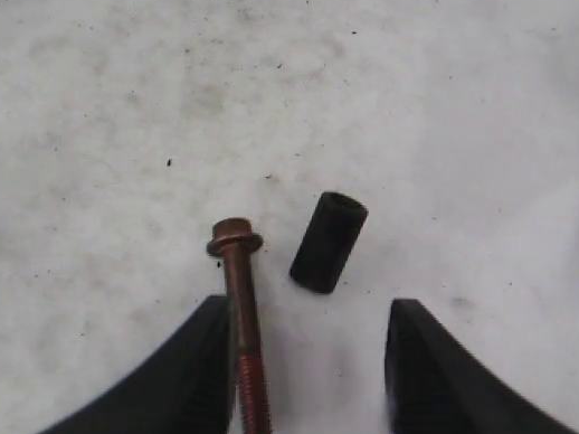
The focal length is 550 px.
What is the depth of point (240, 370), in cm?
17.6
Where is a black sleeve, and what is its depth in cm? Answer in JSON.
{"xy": [329, 242], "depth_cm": 19.5}
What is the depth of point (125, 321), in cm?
19.2
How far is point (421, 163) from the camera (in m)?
0.235
